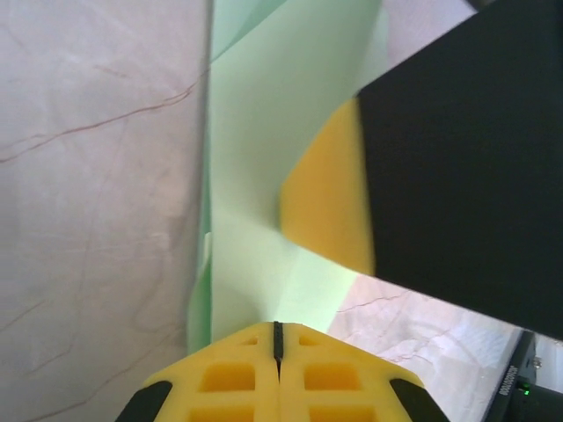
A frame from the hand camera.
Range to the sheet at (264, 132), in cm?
around 10.5 cm
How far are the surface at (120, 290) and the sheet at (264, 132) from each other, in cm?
around 5.9 cm
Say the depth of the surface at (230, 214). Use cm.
around 9.7 cm
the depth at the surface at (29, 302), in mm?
around 65 mm
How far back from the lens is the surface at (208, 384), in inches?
around 2.7 in
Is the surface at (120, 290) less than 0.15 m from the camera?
yes
